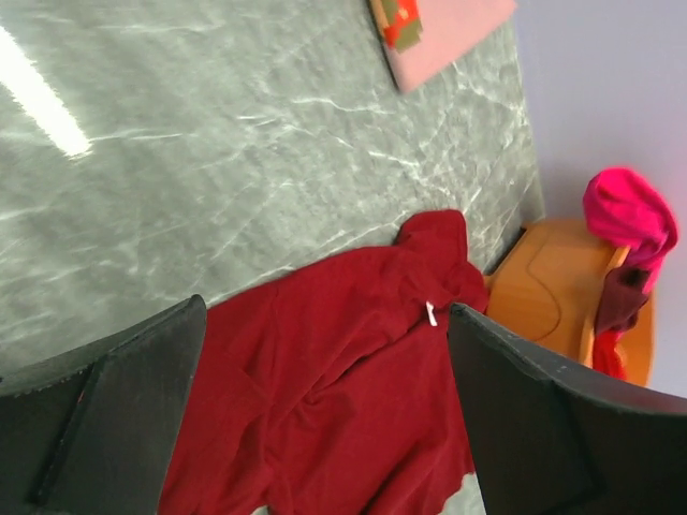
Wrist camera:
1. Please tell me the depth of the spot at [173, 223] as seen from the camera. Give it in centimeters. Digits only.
30.8
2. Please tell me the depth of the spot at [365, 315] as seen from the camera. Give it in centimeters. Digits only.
42.6
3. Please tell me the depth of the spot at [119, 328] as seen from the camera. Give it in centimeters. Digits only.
29.4
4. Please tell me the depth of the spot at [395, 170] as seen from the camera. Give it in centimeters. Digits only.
46.2
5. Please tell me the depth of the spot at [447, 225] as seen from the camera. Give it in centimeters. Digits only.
51.3
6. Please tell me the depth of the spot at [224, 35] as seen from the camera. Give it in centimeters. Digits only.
31.3
